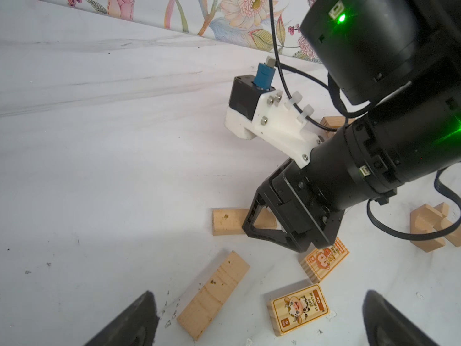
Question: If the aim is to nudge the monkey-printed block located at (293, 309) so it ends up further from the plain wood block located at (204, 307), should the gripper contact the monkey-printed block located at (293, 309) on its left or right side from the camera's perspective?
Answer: left

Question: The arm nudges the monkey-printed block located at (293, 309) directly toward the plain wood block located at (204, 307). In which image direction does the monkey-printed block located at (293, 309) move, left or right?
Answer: left

